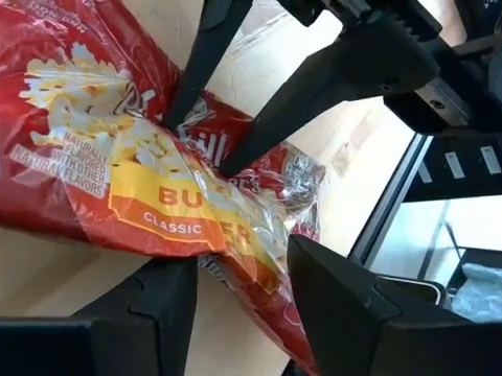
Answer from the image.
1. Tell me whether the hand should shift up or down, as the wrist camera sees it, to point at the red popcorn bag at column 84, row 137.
up
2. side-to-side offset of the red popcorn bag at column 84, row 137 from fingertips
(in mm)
46mm to the left
